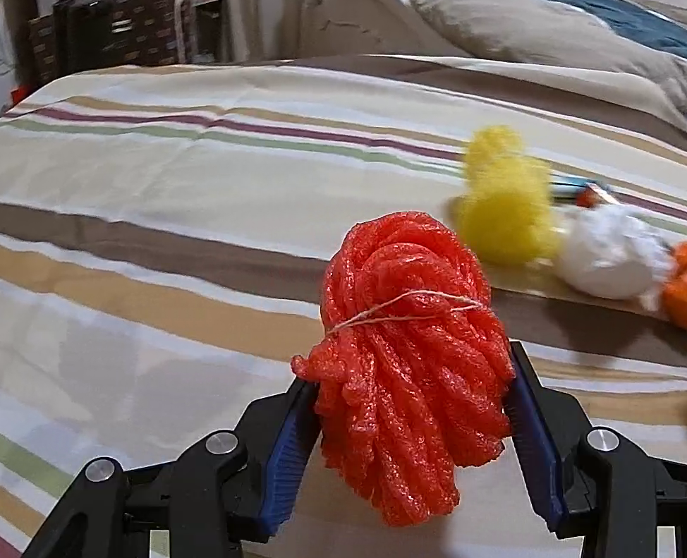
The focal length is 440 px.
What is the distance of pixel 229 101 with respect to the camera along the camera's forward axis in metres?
0.332

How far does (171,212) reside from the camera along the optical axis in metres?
0.233

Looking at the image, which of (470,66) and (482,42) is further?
(482,42)

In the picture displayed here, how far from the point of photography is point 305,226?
0.748 feet

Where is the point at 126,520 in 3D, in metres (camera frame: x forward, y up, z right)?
(0.065, -0.045, -0.043)

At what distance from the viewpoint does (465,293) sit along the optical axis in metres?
0.102

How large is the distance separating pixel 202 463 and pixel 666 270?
20.7cm

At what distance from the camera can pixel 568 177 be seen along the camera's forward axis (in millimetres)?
255

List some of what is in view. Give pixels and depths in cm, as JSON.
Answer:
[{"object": "striped table cover", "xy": [91, 229], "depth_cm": 22.1}]

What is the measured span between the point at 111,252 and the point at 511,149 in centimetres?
21.9

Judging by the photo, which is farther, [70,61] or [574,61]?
[70,61]

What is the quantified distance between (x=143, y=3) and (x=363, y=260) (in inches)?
40.94

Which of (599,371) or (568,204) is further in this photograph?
(568,204)

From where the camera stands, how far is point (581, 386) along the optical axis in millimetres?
162

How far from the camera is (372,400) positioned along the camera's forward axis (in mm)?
91

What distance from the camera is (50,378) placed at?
0.514ft

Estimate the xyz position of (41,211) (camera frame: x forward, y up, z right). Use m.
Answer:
(0.230, 0.039, -0.200)

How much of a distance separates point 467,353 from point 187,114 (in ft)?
1.009
